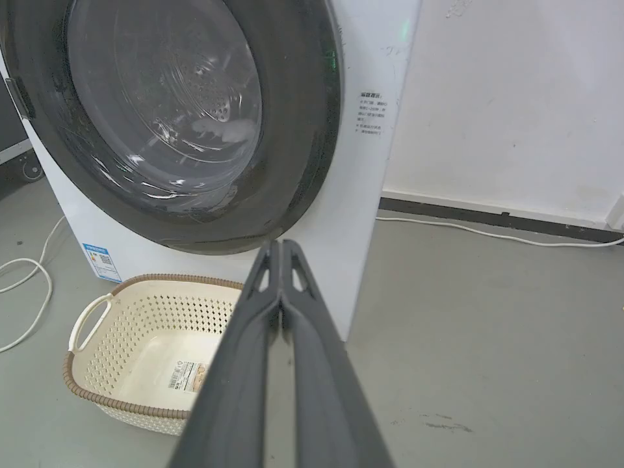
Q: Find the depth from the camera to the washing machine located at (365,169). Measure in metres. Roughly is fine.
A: 0.41 m.
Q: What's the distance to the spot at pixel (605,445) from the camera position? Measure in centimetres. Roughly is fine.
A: 55 cm.
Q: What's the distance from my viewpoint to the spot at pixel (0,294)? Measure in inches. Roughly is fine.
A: 27 in.
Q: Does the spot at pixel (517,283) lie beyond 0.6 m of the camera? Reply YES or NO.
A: YES.
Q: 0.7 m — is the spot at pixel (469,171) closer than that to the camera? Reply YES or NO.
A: NO.
